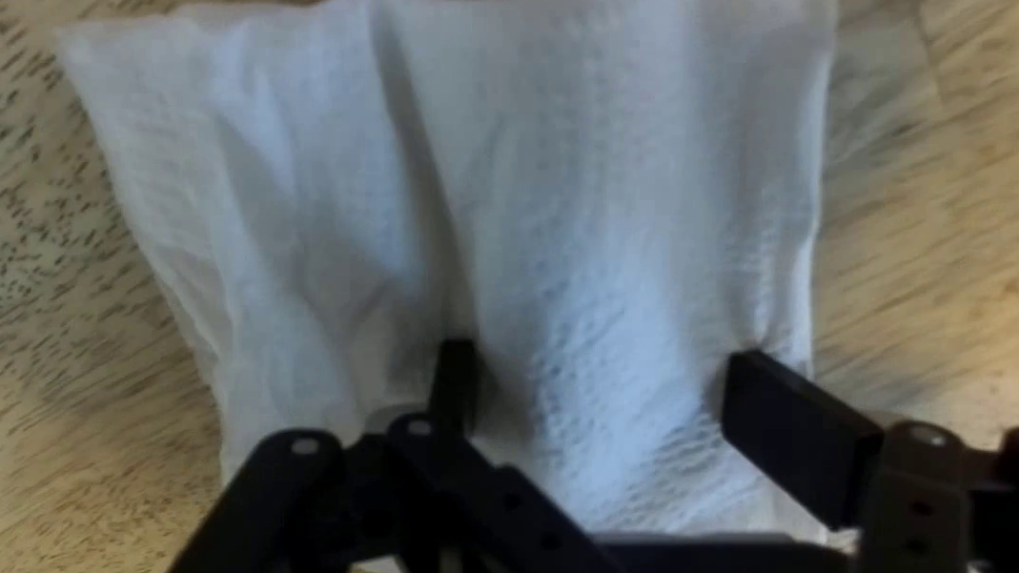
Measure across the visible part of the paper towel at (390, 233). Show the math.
Real span: about 14.1 cm
Endpoints: (132, 232), (812, 236)
Apparent span = sqrt((812 - 132)^2 + (236 - 232)^2) = 680 px
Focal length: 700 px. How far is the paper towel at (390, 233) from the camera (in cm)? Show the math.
Distance = focal length * real span / apparent span = 700 * 14.1 / 680 = 14.5 cm
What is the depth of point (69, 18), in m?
0.135
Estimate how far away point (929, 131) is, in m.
0.132
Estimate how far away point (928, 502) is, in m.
0.094
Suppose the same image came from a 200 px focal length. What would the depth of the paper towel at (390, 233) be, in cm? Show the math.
Distance = focal length * real span / apparent span = 200 * 14.1 / 680 = 4.1 cm
